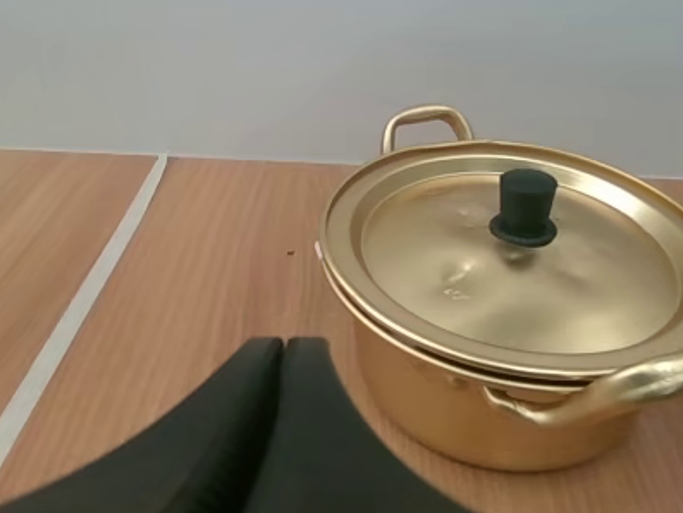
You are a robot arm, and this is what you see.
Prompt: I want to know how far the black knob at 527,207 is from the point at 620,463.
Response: approximately 11.4 centimeters

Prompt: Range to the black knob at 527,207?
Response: approximately 26.8 centimeters

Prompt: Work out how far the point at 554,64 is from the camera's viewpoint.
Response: approximately 44.3 centimeters

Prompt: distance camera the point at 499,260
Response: approximately 26.8 centimeters

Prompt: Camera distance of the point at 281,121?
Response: approximately 47.9 centimeters

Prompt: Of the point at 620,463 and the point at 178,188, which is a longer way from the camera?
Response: the point at 178,188

